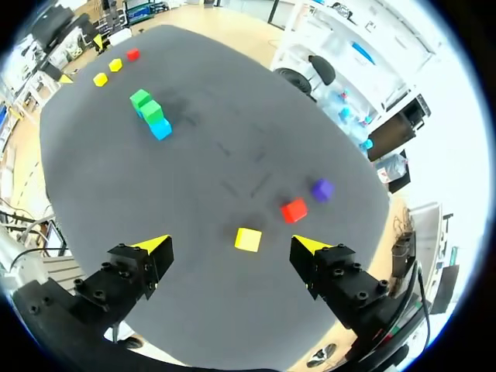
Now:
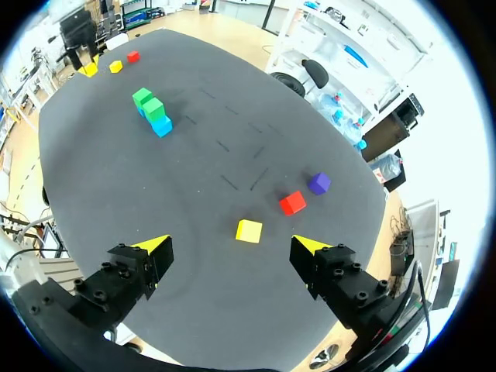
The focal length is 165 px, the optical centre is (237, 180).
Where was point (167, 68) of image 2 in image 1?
[168, 66]
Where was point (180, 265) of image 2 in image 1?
[179, 267]
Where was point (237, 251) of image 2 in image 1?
[237, 256]
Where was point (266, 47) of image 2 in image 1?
[271, 41]
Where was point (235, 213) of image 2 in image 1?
[234, 220]
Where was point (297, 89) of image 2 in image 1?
[303, 85]
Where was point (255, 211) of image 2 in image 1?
[255, 218]
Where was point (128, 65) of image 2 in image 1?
[127, 63]
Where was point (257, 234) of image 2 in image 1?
[256, 243]
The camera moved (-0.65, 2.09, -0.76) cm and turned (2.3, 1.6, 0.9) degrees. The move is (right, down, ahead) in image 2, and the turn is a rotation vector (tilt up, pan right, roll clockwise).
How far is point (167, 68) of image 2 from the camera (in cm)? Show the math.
Same point in image 1: (168, 66)
Lens distortion: too large to triangulate
Depth by eye: about 35.6 cm
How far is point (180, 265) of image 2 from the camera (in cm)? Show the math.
Same point in image 1: (179, 267)
Lens distortion: too large to triangulate
Depth by eye: about 22.1 cm
